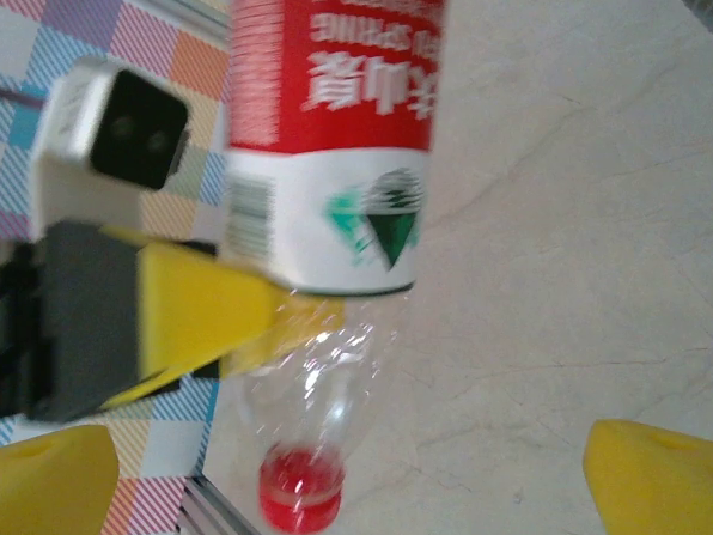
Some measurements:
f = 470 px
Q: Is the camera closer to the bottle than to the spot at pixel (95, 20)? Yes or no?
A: yes
